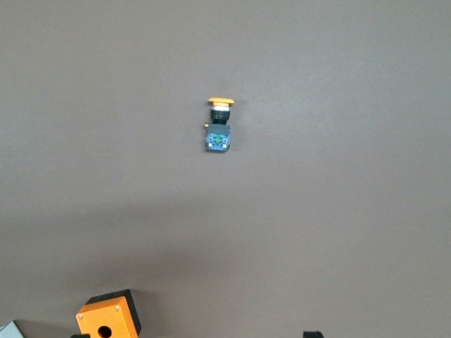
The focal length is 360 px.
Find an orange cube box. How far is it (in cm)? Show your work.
Position in the image: (109, 318)
Endpoints: (81, 331), (137, 317)
Apparent size = √((137 - 81)² + (331 - 317)²) = 58 px
Physical size ≈ 8.7 cm
Depth = focal length × physical size / apparent size = 360 × 8.7 / 58 = 54.0 cm
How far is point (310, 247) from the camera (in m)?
0.592
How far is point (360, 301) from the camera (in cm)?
60.9
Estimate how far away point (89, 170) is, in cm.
56.8
